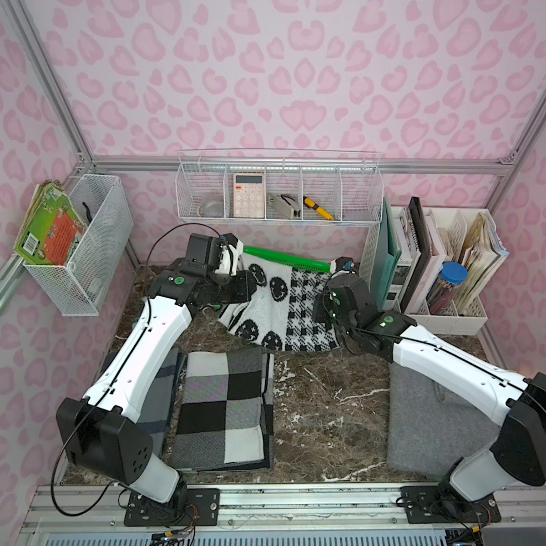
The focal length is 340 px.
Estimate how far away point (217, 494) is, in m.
0.77
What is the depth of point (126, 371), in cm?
45.4
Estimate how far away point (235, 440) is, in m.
0.83
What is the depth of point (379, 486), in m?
0.79
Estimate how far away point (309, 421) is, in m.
0.87
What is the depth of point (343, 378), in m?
0.95
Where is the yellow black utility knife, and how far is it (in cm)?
(323, 213), 99.5 cm
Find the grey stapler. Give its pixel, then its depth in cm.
(291, 209), 90.9 cm
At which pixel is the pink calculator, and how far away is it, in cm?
(249, 187), 96.4 cm
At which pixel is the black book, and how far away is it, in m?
(415, 208), 0.935 m
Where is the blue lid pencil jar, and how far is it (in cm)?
(441, 300), 98.1 cm
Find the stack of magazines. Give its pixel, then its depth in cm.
(483, 251), 88.8 cm
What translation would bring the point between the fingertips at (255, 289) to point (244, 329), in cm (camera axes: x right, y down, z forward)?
-2.4, 9.1, -1.9
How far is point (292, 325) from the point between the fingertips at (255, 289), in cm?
13.4
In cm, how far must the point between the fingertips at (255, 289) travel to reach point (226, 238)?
14.4
